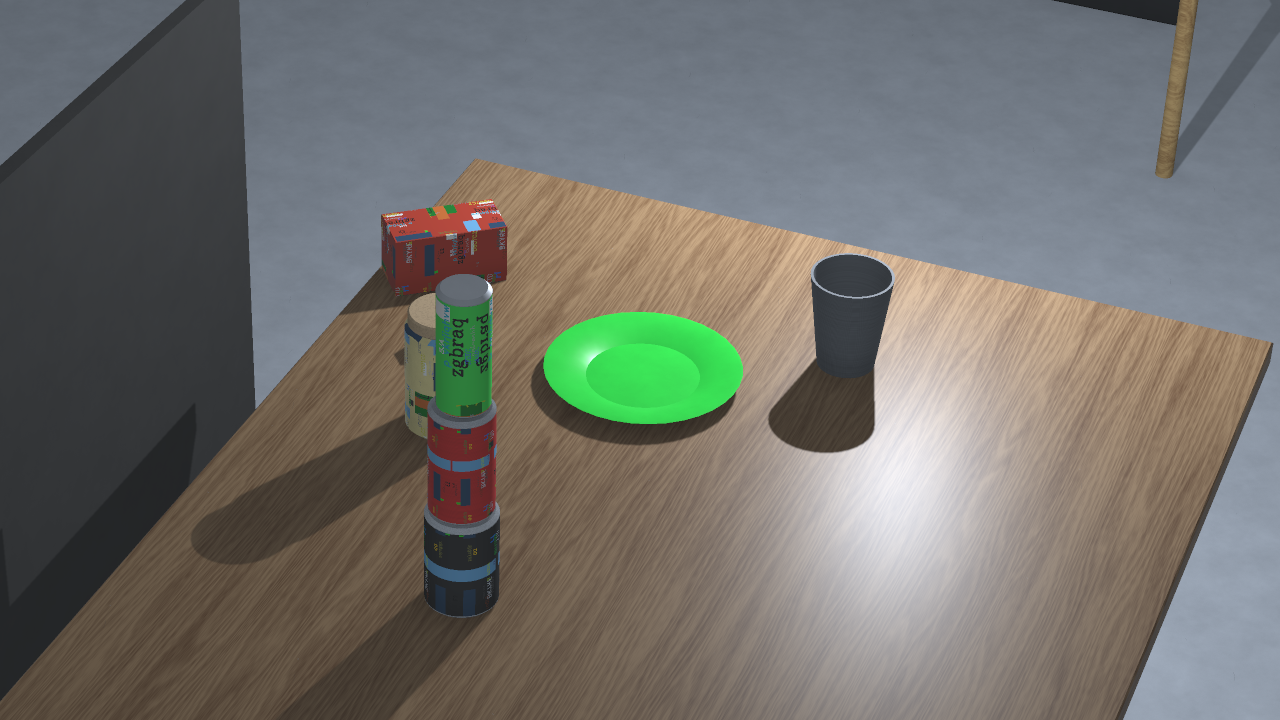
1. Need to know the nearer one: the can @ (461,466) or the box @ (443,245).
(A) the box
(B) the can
B
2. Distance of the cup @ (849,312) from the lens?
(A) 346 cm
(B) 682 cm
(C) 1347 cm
A
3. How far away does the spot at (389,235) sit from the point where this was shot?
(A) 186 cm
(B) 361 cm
B
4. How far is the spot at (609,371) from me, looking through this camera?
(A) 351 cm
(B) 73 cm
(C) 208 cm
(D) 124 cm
A
